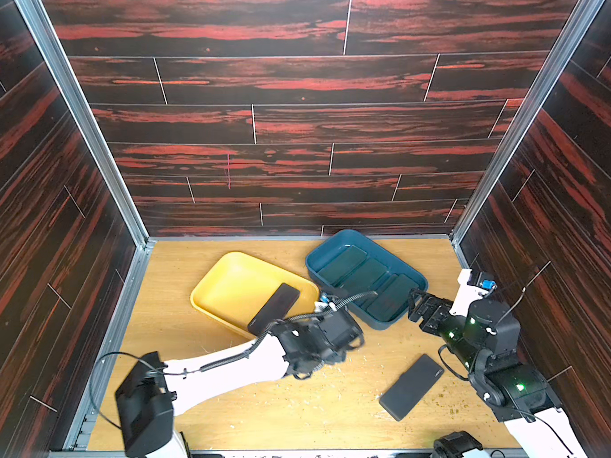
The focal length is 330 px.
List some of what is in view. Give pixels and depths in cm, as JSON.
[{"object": "green pencil case", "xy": [400, 286], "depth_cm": 102.1}]
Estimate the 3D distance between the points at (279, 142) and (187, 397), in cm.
75.3
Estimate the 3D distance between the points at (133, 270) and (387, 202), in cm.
93.5
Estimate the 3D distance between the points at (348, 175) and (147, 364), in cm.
83.1
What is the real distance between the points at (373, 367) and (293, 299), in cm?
30.5
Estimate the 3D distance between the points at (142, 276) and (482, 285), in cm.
99.4
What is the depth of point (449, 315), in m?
0.610
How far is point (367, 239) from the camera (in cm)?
112.9
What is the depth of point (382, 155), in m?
0.985
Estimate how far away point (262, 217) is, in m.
1.182
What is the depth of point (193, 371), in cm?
45.3
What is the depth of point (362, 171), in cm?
102.9
